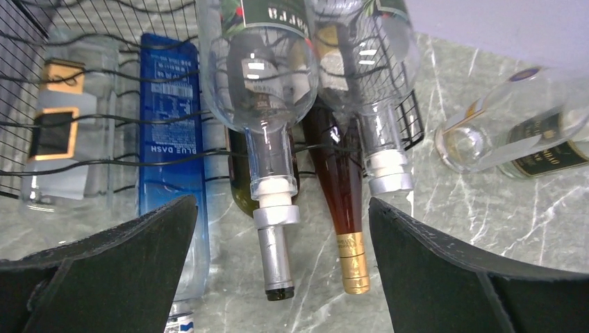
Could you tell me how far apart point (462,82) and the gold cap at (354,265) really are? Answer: 0.366 meters
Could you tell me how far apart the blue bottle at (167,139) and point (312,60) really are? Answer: 0.160 meters
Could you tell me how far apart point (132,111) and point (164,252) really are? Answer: 0.310 meters
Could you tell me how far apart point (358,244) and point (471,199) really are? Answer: 0.219 meters
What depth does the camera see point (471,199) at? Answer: 0.429 meters
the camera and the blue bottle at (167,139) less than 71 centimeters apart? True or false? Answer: true
